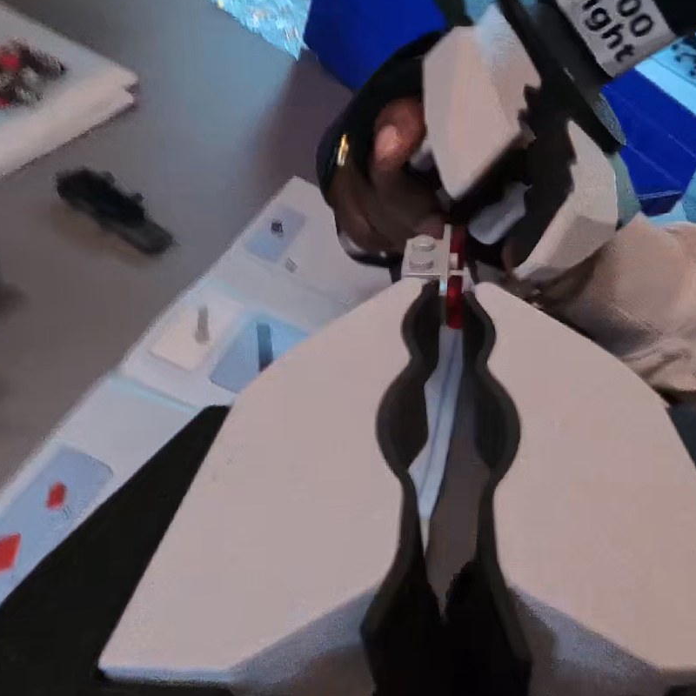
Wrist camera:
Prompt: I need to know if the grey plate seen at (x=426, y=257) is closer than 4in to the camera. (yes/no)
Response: No

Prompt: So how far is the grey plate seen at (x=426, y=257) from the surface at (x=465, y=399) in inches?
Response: Roughly 7.5in

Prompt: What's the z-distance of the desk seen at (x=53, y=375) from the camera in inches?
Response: Roughly 10.1in

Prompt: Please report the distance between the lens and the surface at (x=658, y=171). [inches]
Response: Roughly 22.4in

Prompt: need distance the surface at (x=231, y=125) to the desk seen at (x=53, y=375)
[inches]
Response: Roughly 9.0in

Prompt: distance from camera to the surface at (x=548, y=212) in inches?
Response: Roughly 6.6in

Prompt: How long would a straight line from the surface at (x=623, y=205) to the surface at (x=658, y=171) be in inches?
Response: Roughly 16.6in

